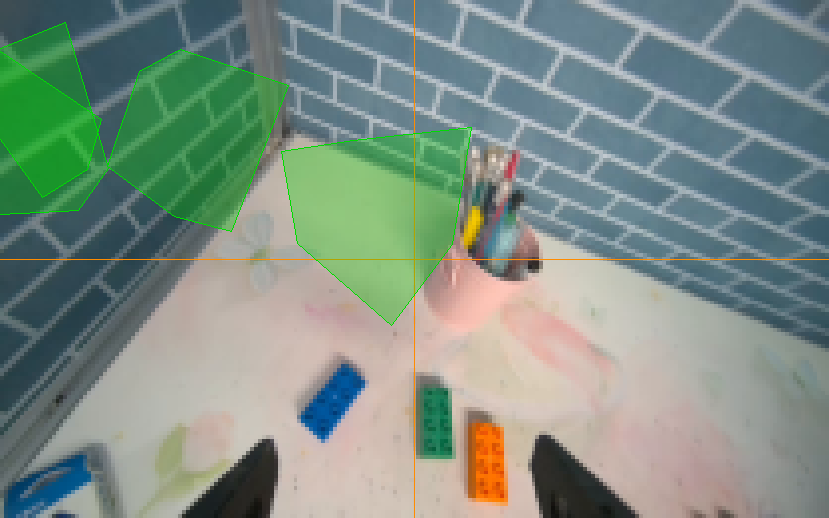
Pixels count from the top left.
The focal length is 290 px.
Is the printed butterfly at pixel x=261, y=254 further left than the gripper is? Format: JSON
{"answer": true}
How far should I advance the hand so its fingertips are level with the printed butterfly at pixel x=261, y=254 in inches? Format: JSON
{"answer_in": 11.4}
